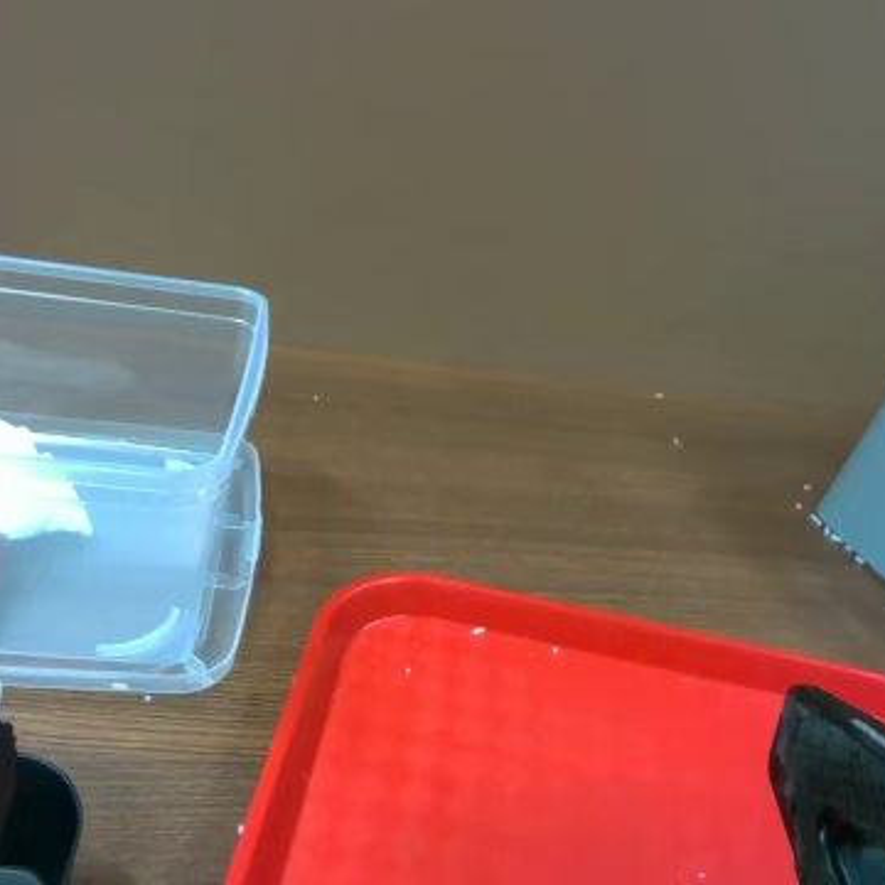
How far is the red tray located at (524, 736) laterally from where the fingertips are (cm)? Number only. Use signs: + is right. Answer: 5.3
What distance is the red tray located at (524, 736) from the camera at (cm)? Number only. Answer: 32.1
camera image wise should i go up or down to be aiming at the red tray located at (524, 736) Answer: down
